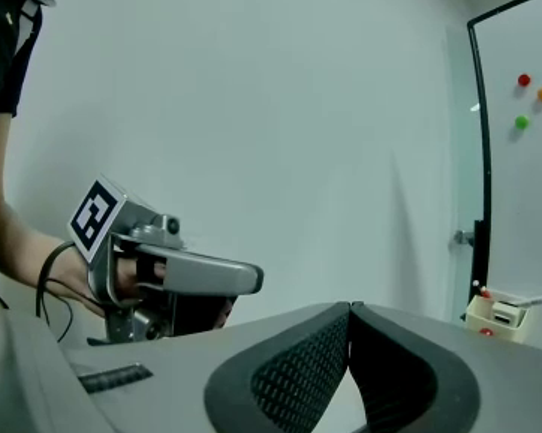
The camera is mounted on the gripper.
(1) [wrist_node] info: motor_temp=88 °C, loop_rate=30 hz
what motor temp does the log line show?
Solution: 88 °c
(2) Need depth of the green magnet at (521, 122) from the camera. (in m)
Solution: 0.250 m.
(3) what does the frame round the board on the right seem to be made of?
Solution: black metal or plastic
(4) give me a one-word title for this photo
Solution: gripper
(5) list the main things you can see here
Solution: gripper jaws, a handheld device with a square black and white marker, an arm, a wall, a whiteboard, round magnets, a small bin
